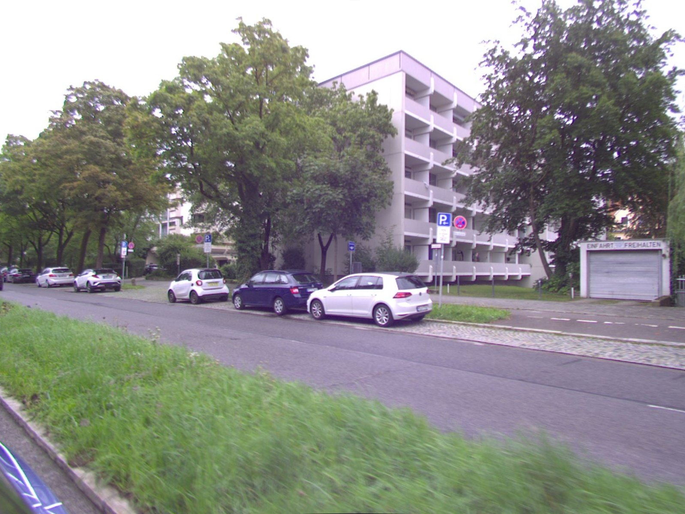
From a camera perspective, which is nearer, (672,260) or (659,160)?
(672,260)

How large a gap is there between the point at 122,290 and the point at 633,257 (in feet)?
99.1

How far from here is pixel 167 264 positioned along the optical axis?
142 ft

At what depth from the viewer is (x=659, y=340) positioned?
8947mm

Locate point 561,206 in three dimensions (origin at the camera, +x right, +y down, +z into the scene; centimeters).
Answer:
(1014, -226, 1937)

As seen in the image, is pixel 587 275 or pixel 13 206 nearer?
pixel 587 275

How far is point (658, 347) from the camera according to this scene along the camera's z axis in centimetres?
848

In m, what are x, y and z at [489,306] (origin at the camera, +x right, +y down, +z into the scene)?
(5.34, 1.76, 15.35)

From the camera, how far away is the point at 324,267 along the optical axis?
30.1m

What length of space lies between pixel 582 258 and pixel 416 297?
52.9ft

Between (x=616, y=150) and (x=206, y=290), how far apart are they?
19.3 metres

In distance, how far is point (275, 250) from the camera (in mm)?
35150

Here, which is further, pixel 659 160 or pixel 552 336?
pixel 659 160

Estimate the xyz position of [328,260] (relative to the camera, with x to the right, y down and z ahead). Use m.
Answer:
(-1.05, 0.25, 31.93)

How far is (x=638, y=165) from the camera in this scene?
1922 cm

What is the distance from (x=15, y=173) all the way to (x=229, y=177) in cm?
2403

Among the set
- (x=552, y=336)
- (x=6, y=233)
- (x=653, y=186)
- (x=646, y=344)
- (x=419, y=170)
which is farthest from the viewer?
(x=6, y=233)

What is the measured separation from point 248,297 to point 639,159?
62.4ft

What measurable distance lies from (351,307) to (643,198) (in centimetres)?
1849

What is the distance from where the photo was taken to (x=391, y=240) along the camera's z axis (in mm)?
27829

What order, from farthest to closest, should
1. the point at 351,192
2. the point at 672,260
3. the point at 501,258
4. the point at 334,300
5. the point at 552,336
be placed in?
the point at 501,258 > the point at 672,260 > the point at 351,192 > the point at 334,300 > the point at 552,336

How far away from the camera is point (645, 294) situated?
18.6 m

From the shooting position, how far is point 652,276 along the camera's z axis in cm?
1843
